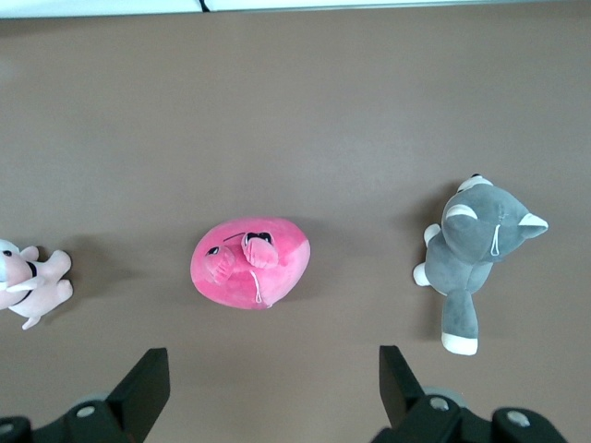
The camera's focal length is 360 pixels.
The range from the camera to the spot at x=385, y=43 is 62 cm.
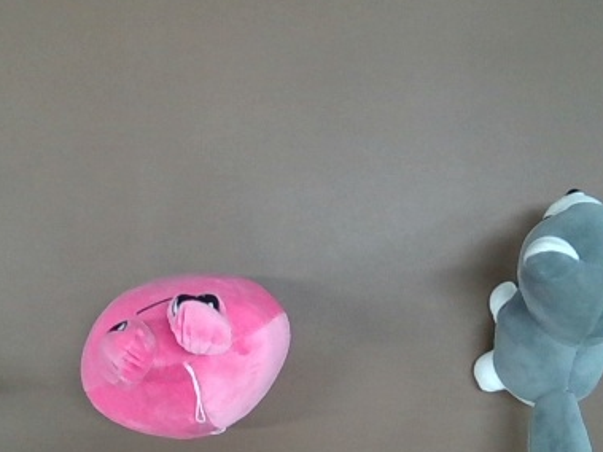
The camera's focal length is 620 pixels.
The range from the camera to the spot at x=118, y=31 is 65 cm.
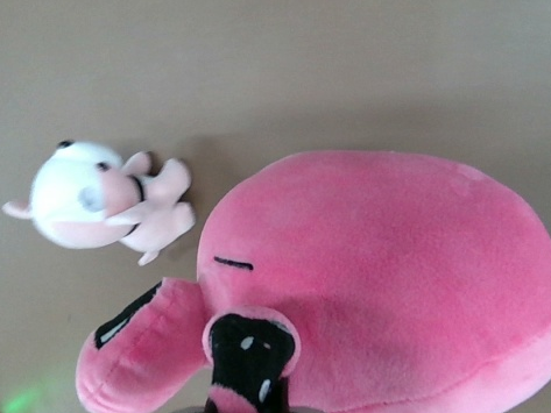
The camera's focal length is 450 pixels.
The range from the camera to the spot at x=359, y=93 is 45 cm.
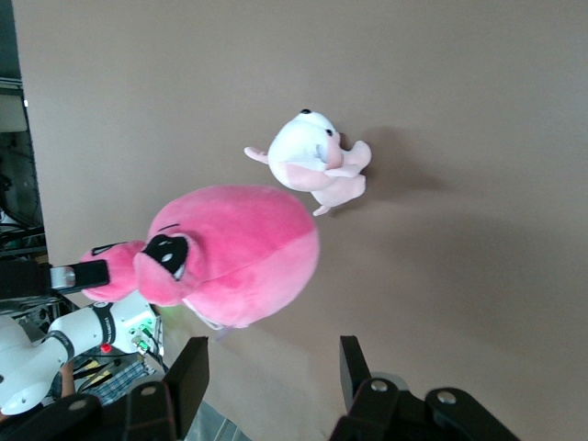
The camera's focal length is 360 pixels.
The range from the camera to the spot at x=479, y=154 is 50 cm.
